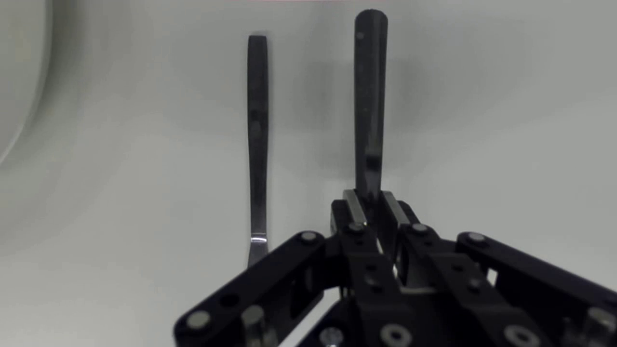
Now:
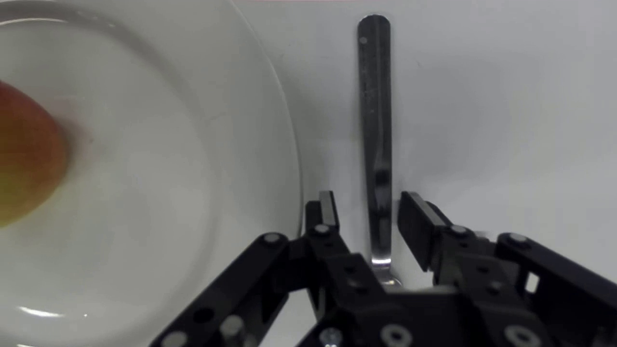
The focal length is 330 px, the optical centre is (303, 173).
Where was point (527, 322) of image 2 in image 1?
on the gripper
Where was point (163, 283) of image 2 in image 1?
out of view
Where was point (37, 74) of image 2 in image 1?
out of view
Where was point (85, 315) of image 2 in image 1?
out of view
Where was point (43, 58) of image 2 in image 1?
out of view
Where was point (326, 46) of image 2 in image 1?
out of view
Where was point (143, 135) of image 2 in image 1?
out of view
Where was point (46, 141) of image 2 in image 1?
out of view
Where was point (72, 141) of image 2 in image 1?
out of view
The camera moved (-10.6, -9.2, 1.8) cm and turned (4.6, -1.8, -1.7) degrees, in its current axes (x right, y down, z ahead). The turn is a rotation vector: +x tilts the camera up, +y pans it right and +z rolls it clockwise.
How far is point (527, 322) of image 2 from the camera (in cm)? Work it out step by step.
In image 1: it moves with the camera, so can't triangulate
Depth ≈ 7.2 cm
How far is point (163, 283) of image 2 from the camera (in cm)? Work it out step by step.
In image 1: out of view, so can't triangulate
Depth ≈ 16.7 cm
